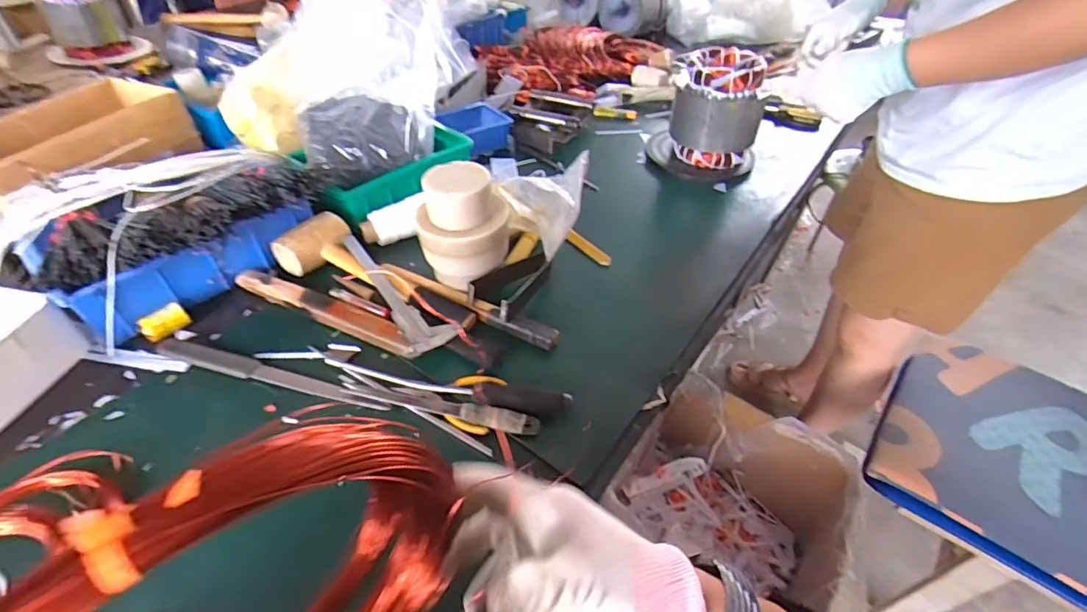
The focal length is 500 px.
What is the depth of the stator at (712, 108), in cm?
89.9
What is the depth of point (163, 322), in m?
0.586
